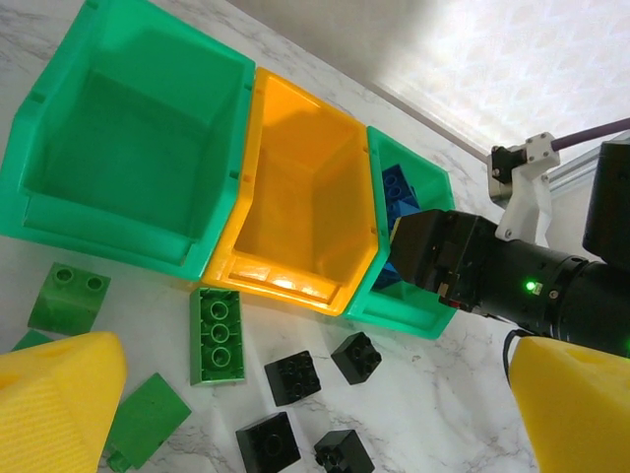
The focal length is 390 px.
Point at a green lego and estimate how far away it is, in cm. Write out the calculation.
Position in the image: (71, 296)
Opposite edges: (59, 332), (79, 270)
Apparent span = sqrt((79 - 59)^2 + (332 - 270)^2) = 65 px
True span: about 3.9 cm
Distance from the camera = focal length * true span / apparent span = 390 * 3.9 / 65 = 23.4 cm
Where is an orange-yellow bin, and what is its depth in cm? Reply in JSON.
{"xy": [298, 243], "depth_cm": 36.3}
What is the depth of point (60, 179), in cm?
26.5
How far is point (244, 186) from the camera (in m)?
0.25
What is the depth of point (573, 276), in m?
0.22
